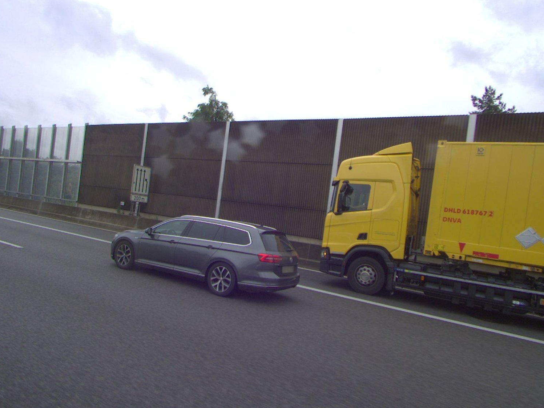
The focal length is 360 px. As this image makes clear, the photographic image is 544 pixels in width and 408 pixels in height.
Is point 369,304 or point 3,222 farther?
point 3,222

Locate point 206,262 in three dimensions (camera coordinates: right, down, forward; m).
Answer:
(-1.30, 1.12, 7.00)

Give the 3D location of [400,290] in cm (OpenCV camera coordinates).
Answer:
(326, 213, 925)

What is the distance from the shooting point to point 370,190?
32.3 feet

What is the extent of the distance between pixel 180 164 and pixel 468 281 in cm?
1564

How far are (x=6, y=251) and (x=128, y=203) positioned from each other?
548 inches

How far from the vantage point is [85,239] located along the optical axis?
42.3 feet

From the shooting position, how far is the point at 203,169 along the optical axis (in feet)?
63.4

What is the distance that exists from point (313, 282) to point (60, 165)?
25932 millimetres

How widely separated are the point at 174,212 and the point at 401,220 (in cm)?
1386

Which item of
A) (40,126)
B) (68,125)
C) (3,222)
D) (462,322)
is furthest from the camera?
(40,126)

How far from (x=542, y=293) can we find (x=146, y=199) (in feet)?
60.6

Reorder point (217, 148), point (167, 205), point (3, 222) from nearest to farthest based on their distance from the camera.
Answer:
point (3, 222), point (217, 148), point (167, 205)

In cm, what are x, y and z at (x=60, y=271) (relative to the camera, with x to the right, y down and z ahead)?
(-417, 129, 676)

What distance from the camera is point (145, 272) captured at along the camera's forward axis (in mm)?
8082

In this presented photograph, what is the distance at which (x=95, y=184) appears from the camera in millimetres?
23285

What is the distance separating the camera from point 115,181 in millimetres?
22431

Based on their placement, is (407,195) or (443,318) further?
(407,195)

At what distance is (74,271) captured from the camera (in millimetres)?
6996

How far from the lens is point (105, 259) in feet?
29.3

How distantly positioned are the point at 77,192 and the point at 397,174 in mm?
22166

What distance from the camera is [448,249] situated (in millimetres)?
9253

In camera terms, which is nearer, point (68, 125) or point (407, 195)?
point (407, 195)
